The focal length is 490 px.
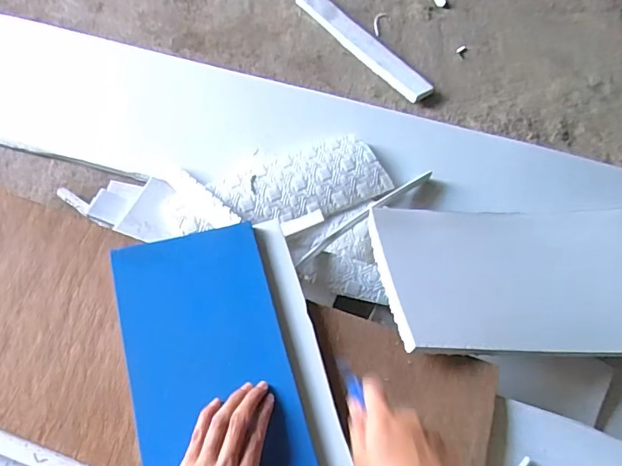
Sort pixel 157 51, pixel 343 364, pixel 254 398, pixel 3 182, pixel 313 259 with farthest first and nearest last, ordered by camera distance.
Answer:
pixel 157 51 → pixel 3 182 → pixel 313 259 → pixel 343 364 → pixel 254 398

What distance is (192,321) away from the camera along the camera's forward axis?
486 millimetres

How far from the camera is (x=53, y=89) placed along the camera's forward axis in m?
0.752

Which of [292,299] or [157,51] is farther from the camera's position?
[157,51]

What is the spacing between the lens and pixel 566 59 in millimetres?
869

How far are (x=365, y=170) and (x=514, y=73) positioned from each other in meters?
0.358

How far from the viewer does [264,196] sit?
634 millimetres

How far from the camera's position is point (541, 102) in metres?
0.821

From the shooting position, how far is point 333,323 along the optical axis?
517 millimetres

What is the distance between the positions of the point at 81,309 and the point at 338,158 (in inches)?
14.73

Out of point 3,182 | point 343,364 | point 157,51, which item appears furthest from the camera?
point 157,51

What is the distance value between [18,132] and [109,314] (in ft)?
1.228

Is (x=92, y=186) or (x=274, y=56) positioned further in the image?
(x=274, y=56)

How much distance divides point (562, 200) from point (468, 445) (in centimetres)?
40.1

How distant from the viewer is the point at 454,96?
31.94 inches

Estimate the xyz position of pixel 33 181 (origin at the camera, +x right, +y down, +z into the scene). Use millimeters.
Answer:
(-384, -72, 664)

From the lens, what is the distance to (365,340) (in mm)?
513

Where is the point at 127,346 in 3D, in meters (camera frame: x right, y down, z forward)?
(-0.177, 0.110, 0.460)

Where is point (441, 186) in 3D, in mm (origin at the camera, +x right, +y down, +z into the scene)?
(184, -65, 714)

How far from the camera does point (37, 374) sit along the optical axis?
46.4 centimetres

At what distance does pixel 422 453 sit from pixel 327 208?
1.188ft

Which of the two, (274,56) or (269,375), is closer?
(269,375)

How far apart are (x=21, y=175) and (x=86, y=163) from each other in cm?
8.8
